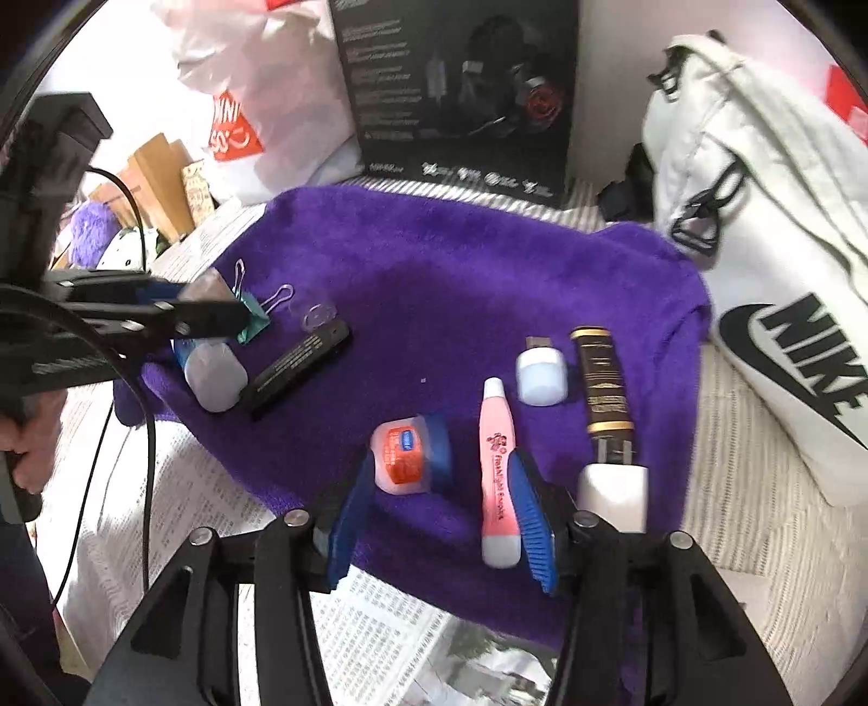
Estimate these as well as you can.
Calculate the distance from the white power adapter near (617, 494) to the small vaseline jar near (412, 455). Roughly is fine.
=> 3 inches
